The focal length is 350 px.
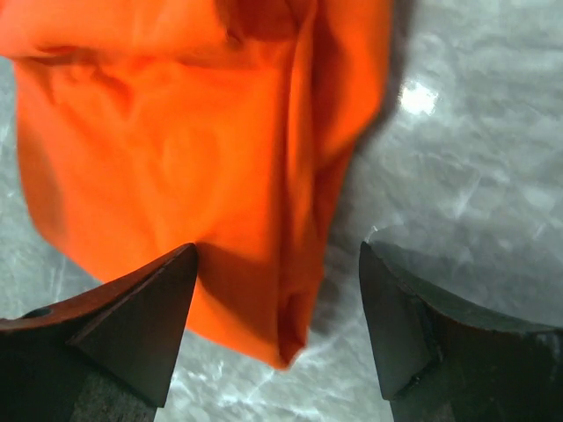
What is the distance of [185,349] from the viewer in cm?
23.5

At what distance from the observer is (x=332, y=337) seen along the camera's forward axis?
17.0cm

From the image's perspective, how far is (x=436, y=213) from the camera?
132mm

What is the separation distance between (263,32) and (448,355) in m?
0.103

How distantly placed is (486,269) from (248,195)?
3.63 inches

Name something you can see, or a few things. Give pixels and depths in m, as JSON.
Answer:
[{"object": "shirt", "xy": [202, 158], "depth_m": 0.143}]

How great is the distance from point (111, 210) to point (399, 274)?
15.7cm

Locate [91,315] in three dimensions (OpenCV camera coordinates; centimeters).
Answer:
(-4.3, 2.3, 7.4)

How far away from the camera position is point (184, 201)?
0.501 feet

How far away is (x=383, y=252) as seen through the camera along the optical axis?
5.76 inches

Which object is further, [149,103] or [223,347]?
[223,347]

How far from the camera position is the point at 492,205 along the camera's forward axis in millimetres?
122

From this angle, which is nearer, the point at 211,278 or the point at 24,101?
the point at 211,278

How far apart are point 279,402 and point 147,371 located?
0.125m

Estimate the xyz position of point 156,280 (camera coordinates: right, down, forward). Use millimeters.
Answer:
(-40, 22, 105)

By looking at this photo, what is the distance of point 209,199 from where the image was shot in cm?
14.1

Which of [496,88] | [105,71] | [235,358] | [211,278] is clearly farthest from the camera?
[235,358]

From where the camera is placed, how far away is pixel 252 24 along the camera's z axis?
109 millimetres
